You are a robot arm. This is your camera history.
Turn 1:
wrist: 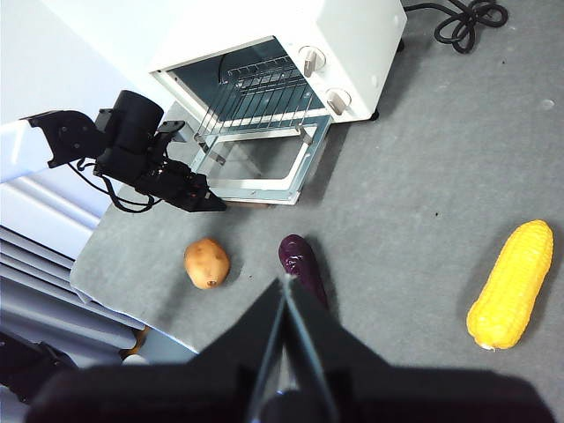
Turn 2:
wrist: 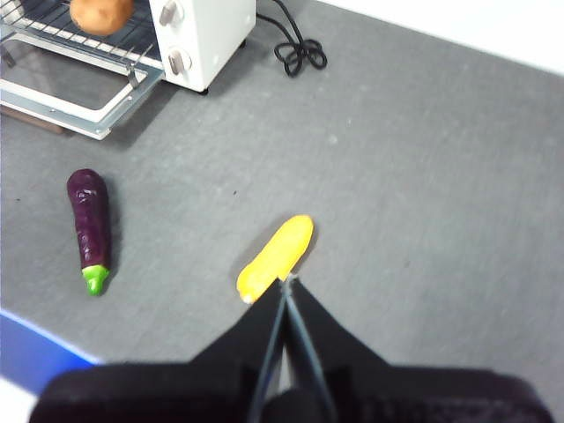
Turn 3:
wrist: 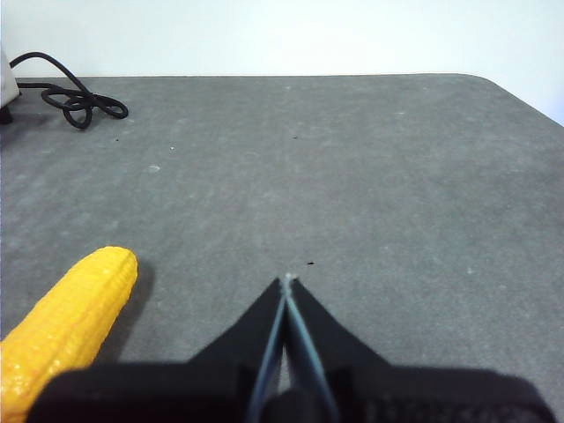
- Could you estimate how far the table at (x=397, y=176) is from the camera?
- 0.432 m
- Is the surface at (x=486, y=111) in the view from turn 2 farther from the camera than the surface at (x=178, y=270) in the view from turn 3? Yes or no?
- Yes
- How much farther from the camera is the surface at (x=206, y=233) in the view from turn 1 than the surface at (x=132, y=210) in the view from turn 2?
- 0.184 m
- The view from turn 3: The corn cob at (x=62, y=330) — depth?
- 0.210 m
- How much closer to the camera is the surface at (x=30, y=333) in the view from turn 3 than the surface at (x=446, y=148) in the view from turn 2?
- 0.418 m
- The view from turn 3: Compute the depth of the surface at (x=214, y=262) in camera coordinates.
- 0.315 m
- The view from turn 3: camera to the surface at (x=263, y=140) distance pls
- 0.505 m
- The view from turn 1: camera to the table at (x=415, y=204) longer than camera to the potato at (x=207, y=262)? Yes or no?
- No
